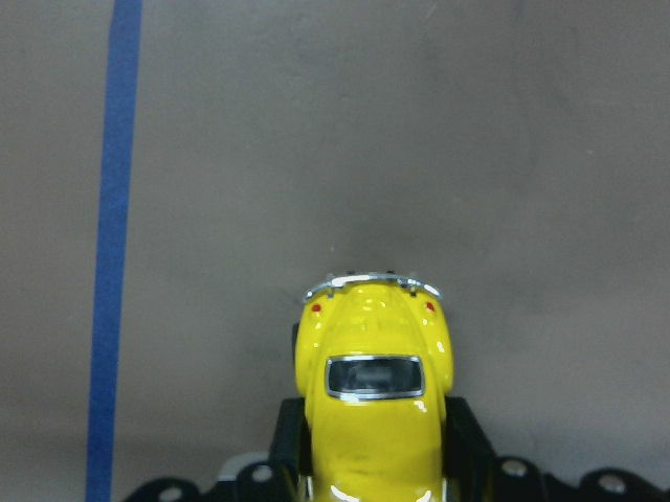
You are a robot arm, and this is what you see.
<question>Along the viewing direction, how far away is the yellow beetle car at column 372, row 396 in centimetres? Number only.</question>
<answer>13.0</answer>
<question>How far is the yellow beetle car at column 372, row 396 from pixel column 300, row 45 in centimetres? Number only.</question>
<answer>12.8</answer>
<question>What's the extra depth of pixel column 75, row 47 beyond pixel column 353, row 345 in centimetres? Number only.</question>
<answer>4.5</answer>
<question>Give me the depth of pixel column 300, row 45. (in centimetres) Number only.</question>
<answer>18.0</answer>
